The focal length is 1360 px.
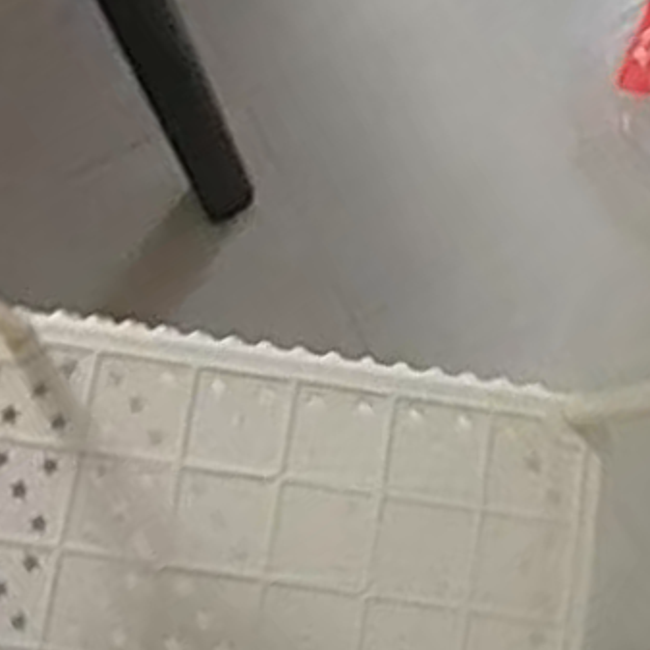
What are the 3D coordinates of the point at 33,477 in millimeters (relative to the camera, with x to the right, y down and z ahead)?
(-123, 64, 594)

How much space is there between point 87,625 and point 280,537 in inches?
3.42

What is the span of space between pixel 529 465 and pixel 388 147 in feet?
3.609

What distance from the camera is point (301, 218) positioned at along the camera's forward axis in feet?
5.391

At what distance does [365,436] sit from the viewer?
59.0 centimetres

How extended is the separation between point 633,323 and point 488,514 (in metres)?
1.009

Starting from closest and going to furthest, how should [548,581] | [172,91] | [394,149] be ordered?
[548,581] → [172,91] → [394,149]

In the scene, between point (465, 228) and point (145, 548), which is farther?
point (465, 228)

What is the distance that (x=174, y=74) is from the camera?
1.477 m

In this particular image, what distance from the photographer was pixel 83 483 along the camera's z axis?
593mm

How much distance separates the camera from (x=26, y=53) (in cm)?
168.4

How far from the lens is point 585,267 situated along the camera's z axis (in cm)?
156.7

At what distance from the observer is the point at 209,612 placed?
0.583m

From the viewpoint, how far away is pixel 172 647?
0.580 metres

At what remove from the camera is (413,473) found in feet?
1.924

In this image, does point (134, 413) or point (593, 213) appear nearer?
point (134, 413)

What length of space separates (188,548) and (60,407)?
81mm

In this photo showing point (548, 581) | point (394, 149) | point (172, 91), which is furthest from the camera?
point (394, 149)

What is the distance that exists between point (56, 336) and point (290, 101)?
1.161 meters

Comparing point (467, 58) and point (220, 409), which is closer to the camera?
point (220, 409)

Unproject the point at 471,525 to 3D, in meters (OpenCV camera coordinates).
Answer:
(0.063, 0.085, 0.585)

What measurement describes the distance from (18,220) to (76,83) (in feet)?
0.644

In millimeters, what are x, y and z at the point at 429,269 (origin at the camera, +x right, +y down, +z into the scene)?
(123, -66, 1608)
